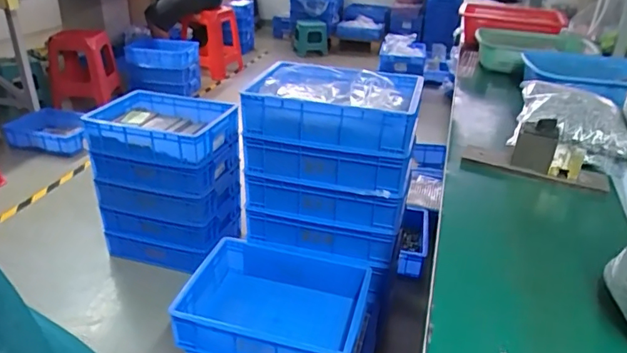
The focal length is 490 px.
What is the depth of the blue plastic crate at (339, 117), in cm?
123.2
